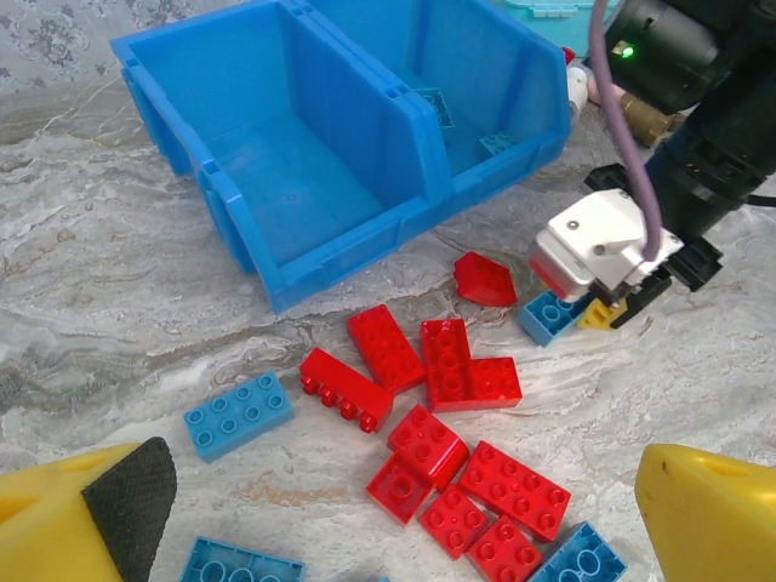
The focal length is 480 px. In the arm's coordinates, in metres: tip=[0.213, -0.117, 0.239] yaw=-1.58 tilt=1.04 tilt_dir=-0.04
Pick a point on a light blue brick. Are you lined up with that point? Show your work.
Light blue brick: at (548, 315)
Spot straight below the gripper: (381, 564)
Offset right in the picture ~ 0.124 m
Offset up in the picture ~ 0.167 m
Picture right, in the arm's axes = (cos(yaw), sin(yaw)) = (cos(-1.58), sin(-1.58)) = (-0.009, -1.000)
Picture up, in the arm's axes = (-sin(yaw), cos(yaw)) = (1.000, -0.009)
Move = offset right * picture right + offset up * picture up = 0.124 * (-0.009, -1.000) + 0.167 * (1.000, -0.009) = (0.166, -0.126) m
Target = tip + move = (0.213, -0.117) + (0.166, -0.126) = (0.379, -0.243) m
Length of the move = sqrt(0.166**2 + (-0.126)**2) = 0.208 m
Lined up (within 0.02 m)? 0.208 >= 0.02, so no
